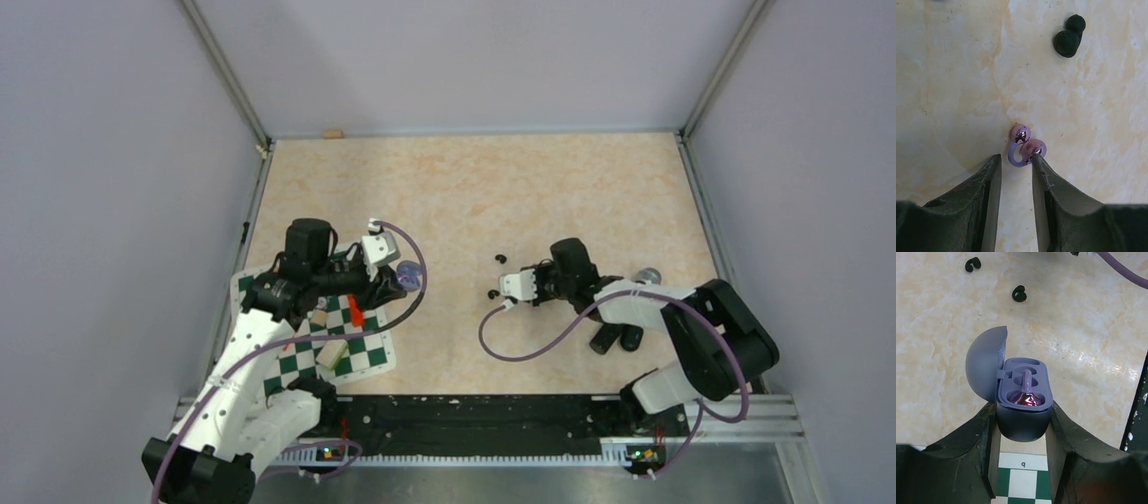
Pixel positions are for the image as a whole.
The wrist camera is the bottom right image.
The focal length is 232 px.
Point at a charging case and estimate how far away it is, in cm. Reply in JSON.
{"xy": [1022, 426], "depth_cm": 10.7}
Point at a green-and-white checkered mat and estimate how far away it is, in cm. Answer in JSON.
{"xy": [1022, 482], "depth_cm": 31.6}
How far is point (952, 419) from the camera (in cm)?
33.3
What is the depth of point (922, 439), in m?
0.327
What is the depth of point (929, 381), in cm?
34.3
